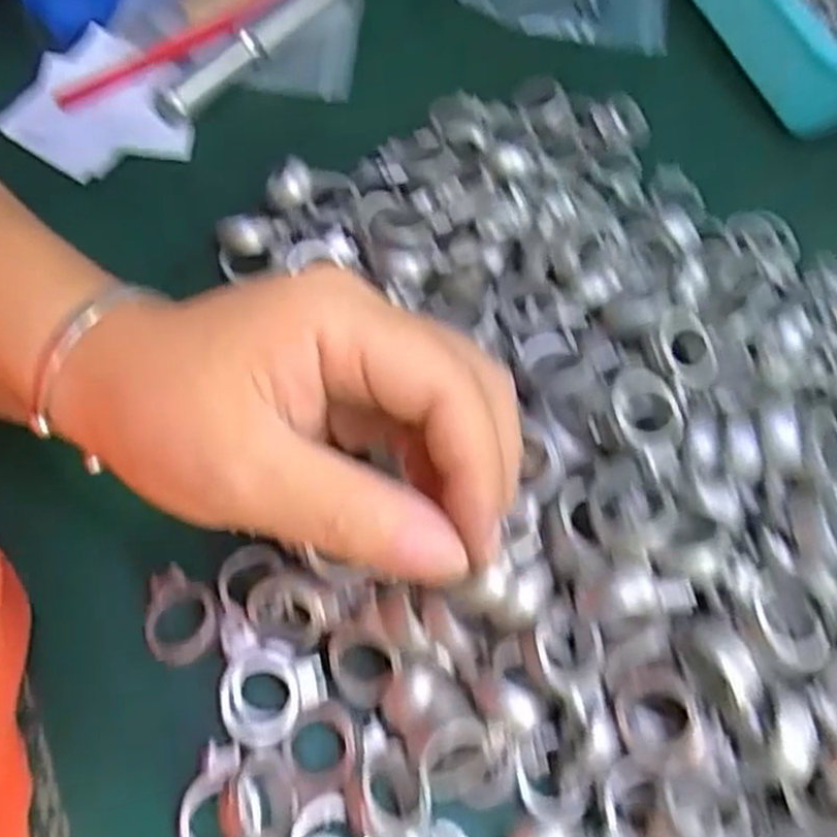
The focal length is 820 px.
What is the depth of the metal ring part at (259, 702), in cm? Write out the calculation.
Edge pixels: (218, 694), (326, 694)
True span ~ 3.6 cm
Span in the image = 326 - 218 = 108 px
Depth = focal length * true span / span in the image = 820 * 3.6 / 108 = 27.3 cm
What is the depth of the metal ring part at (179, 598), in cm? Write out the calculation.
Edge pixels: (175, 565), (175, 667)
True span ~ 3.6 cm
Span in the image = 667 - 565 = 102 px
Depth = focal length * true span / span in the image = 820 * 3.6 / 102 = 28.9 cm
